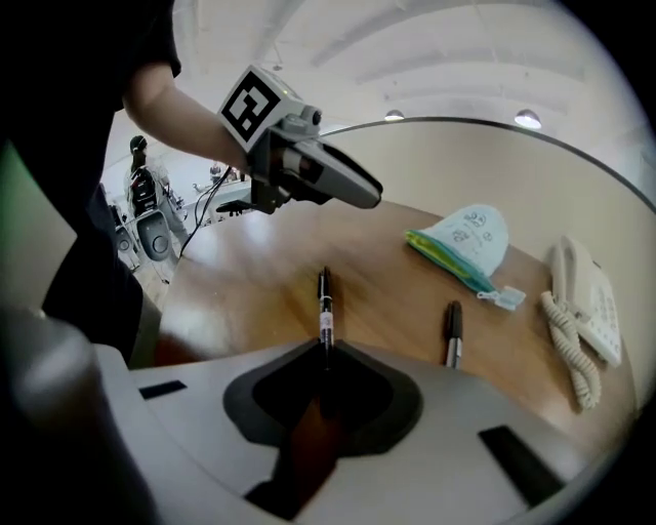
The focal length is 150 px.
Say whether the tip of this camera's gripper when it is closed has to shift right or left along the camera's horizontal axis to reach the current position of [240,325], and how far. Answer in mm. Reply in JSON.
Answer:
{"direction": "left", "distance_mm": 78}

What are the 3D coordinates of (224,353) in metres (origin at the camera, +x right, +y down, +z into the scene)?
(-0.089, 0.075, 0.104)

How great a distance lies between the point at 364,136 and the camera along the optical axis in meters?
0.46

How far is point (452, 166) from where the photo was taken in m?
0.29

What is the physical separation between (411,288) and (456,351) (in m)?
0.08

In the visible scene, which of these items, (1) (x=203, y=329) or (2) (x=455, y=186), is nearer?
(1) (x=203, y=329)

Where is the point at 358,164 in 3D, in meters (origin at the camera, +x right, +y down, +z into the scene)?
(0.035, -0.126, 0.174)

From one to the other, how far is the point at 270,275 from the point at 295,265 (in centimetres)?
3.7

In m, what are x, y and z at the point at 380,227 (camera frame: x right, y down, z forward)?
(0.104, -0.077, 0.309)

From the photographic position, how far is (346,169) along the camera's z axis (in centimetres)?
14.4

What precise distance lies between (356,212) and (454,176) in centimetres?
28.1

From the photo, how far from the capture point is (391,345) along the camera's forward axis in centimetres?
11.0

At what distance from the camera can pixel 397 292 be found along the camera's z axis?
0.513 feet

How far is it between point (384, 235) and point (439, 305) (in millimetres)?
168

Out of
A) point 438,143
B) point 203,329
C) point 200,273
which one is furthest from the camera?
point 438,143

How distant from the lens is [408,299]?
0.15m

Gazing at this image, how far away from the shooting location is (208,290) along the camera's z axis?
166 mm

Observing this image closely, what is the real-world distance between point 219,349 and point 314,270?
133 millimetres

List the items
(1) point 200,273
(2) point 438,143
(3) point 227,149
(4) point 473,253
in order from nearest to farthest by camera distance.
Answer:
(3) point 227,149 < (4) point 473,253 < (1) point 200,273 < (2) point 438,143

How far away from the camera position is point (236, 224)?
0.38 m

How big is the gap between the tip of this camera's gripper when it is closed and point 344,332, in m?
0.03

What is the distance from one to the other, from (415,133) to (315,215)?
14.87 inches

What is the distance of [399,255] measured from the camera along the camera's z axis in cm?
21.7

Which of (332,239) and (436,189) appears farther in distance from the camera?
(436,189)

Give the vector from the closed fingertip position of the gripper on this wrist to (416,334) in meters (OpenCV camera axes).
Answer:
(0.080, 0.007, 0.008)
